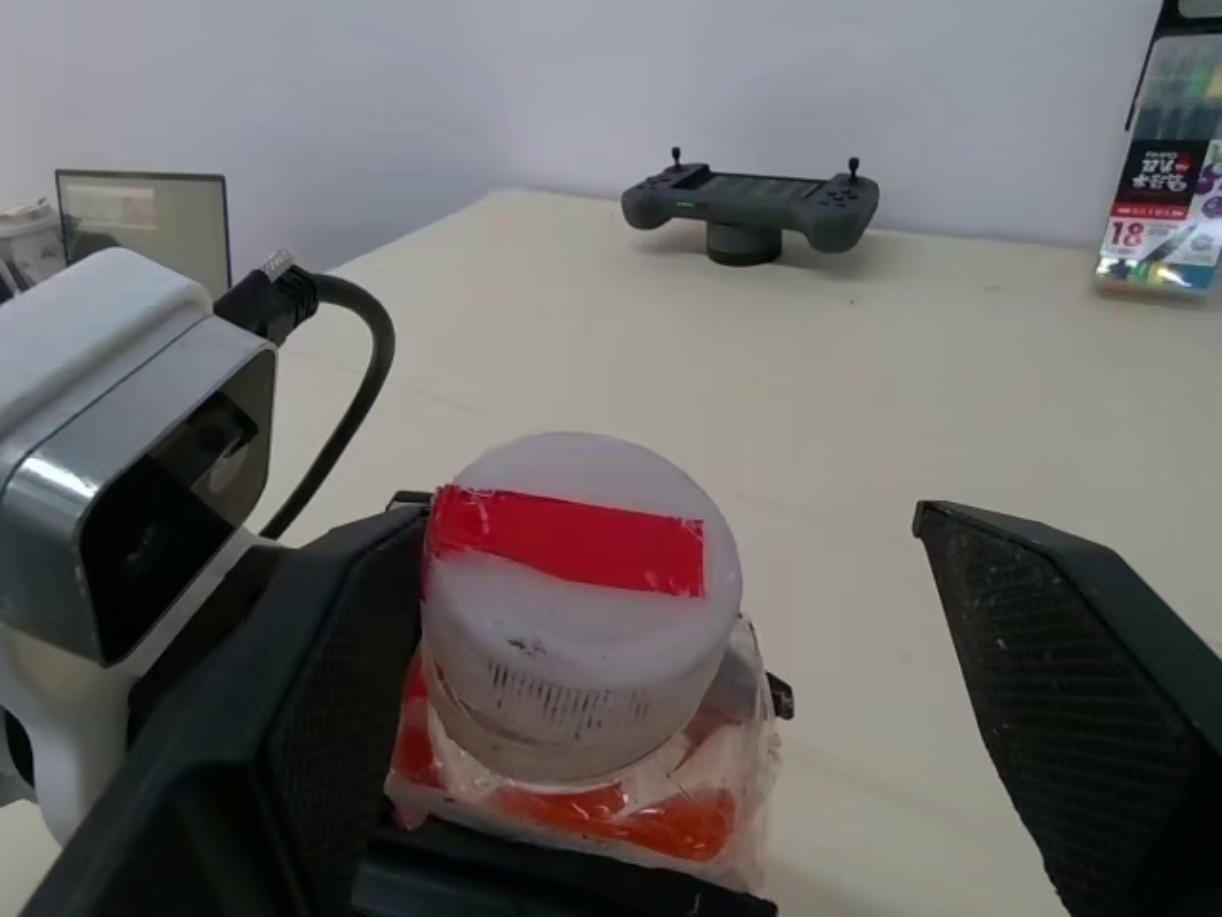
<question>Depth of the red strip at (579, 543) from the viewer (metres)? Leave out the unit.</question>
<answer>0.09</answer>
